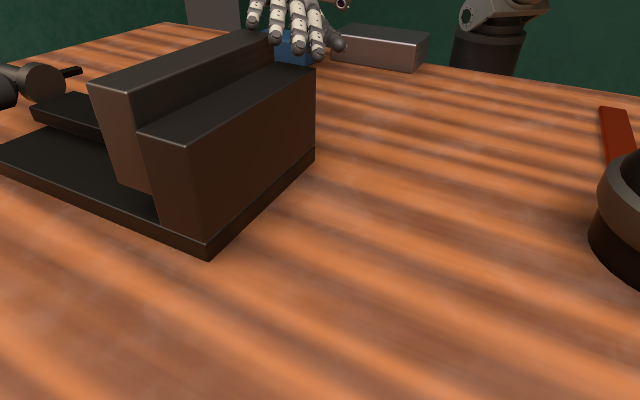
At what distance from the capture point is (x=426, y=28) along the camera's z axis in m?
3.013

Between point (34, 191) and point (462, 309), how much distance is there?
355 mm

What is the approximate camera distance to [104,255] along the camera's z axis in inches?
11.07

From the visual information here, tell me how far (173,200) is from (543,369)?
0.237m

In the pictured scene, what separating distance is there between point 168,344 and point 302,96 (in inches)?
8.25

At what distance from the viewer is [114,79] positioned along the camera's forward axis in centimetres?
24.0

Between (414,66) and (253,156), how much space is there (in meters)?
0.404

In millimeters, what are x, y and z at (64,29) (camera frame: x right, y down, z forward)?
(-1017, -679, 1586)

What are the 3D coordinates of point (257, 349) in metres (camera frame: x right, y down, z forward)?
(-0.035, 0.084, 0.223)

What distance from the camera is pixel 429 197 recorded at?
345mm

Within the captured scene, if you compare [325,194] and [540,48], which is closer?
[325,194]

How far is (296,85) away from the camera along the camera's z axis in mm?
315

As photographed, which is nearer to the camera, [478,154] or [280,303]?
[280,303]

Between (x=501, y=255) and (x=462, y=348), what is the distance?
3.60 inches

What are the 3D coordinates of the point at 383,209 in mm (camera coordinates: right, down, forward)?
(53, 8, 330)

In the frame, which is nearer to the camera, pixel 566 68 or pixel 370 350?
pixel 370 350

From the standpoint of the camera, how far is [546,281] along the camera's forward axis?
26.8cm

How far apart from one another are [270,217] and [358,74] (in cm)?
36.3

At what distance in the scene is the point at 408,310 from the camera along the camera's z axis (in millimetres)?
247

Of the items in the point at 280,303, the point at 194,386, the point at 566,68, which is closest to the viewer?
the point at 194,386

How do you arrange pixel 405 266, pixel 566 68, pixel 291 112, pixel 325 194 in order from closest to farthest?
1. pixel 405 266
2. pixel 291 112
3. pixel 325 194
4. pixel 566 68

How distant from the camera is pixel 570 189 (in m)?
0.359

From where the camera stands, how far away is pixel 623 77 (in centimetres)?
261.8
